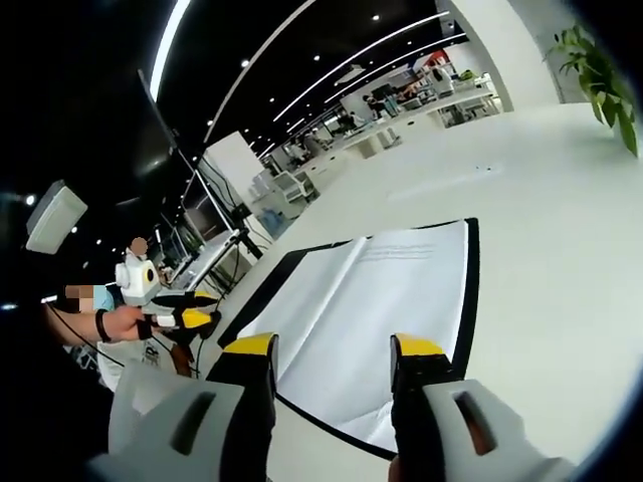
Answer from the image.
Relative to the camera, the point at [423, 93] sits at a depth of 317.9 cm.
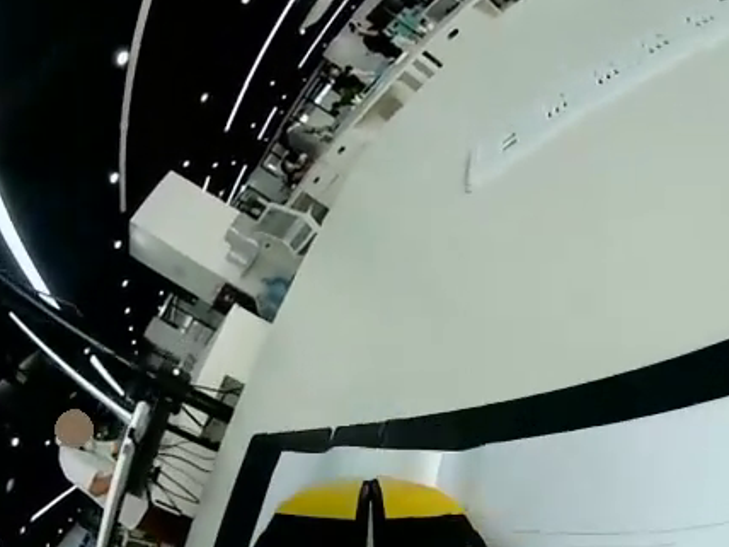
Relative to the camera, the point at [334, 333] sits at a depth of 29.2 cm.
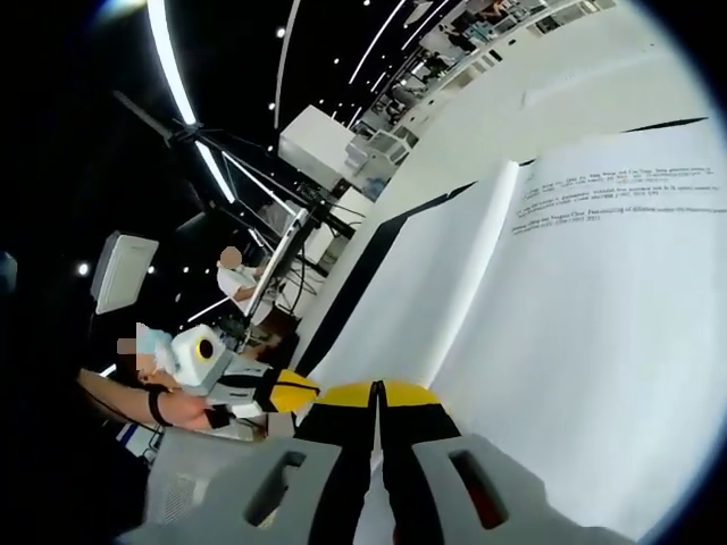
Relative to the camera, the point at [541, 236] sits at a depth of 9.4 cm.
